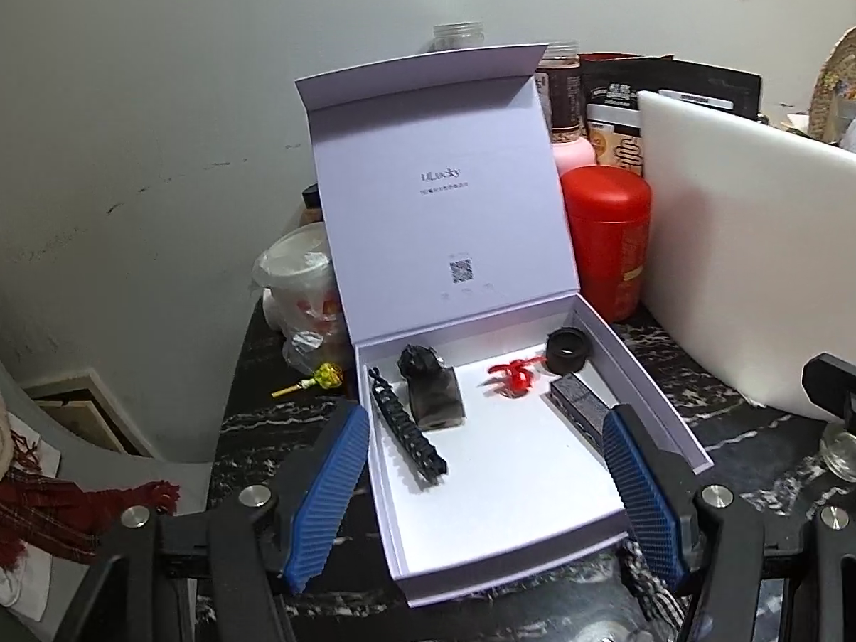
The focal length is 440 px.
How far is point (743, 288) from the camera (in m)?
0.334
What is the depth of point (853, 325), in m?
0.260
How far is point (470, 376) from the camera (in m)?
0.418
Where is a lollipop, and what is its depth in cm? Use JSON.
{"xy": [317, 380], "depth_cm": 40.9}
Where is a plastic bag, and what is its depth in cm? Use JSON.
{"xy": [299, 284], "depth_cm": 37.3}
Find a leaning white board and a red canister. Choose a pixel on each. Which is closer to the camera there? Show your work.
Leaning white board: pixel (790, 269), depth ≈ 29.1 cm
Red canister: pixel (605, 241), depth ≈ 40.8 cm
Comparison: 29.1 < 40.8
Answer: leaning white board
